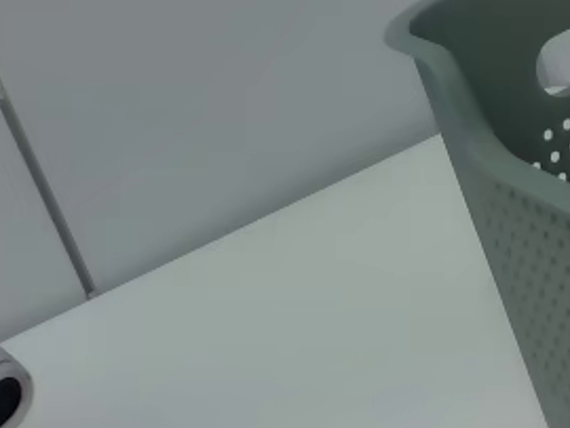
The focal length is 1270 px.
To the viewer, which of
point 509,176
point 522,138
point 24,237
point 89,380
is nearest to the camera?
point 509,176

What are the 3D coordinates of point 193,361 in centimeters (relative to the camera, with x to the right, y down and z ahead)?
(-5.2, 8.4, 72.8)

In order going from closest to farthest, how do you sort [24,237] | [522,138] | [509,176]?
[509,176], [522,138], [24,237]

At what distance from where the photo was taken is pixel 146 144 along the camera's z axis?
864mm

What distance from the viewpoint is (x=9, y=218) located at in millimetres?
850

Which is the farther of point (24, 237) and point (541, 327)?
point (24, 237)

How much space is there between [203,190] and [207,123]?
1.91 inches

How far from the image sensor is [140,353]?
761 millimetres

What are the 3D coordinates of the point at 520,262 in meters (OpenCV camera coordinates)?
(0.084, 0.017, 0.464)

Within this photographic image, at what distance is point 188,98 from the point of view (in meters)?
0.86

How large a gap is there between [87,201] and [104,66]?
94 millimetres

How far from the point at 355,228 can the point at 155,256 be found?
0.511ft

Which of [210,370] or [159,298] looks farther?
[159,298]

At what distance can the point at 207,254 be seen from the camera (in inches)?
33.96

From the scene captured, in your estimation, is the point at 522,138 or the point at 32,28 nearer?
the point at 522,138

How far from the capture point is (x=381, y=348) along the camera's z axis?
66.8 centimetres

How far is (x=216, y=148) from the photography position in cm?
88.1

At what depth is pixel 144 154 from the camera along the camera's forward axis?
2.841 ft

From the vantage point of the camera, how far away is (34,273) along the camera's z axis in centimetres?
86.7

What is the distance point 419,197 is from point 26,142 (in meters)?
0.26

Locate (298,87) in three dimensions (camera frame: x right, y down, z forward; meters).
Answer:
(0.010, -0.088, 0.886)

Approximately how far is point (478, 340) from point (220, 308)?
0.19 meters

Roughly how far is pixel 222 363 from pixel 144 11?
10.06 inches
